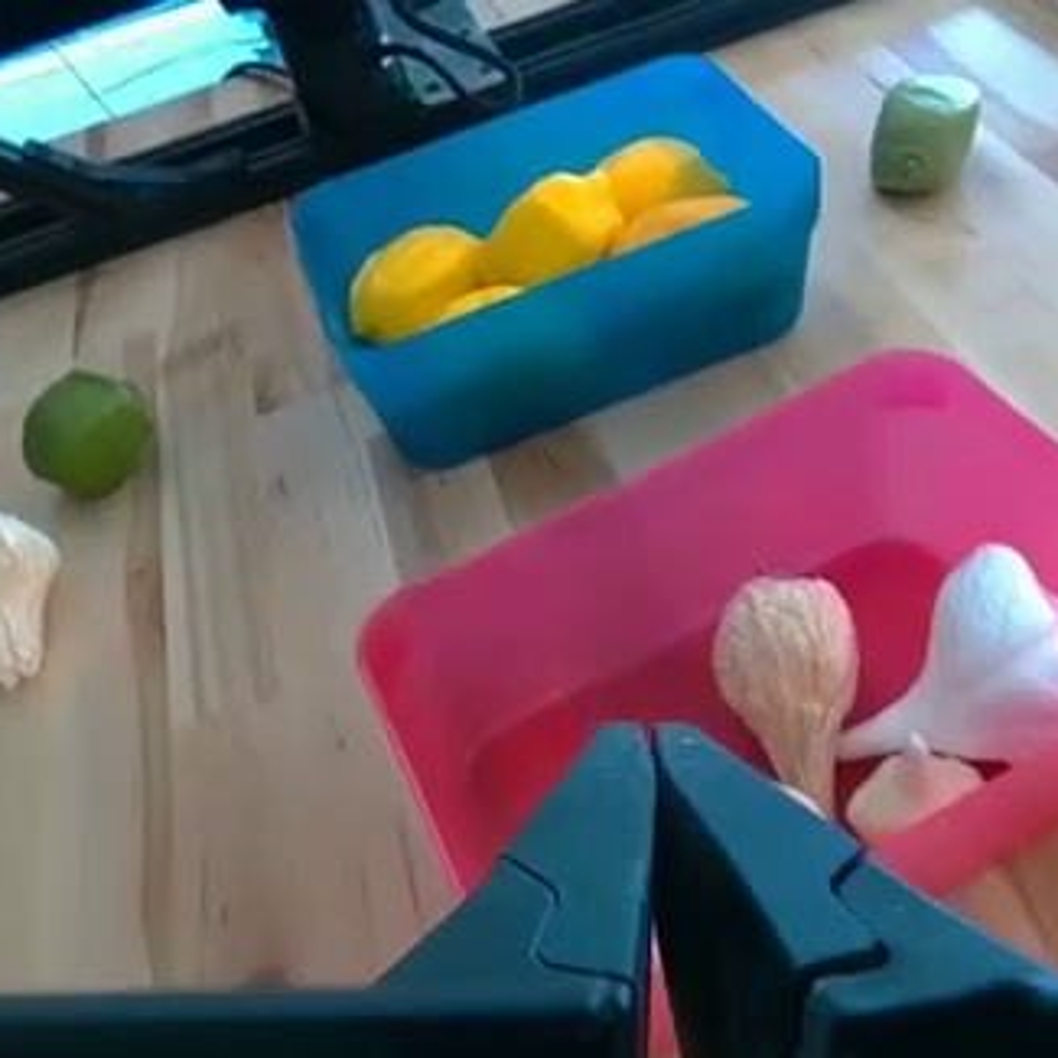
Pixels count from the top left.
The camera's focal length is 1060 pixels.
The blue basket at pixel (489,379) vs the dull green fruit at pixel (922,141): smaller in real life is the dull green fruit.
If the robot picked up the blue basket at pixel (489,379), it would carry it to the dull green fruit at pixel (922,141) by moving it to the right in the frame.
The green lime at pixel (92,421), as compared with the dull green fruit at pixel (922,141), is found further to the left in the image.
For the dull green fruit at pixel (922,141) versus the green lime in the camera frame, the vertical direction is up.
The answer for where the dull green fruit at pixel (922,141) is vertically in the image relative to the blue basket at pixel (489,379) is up.
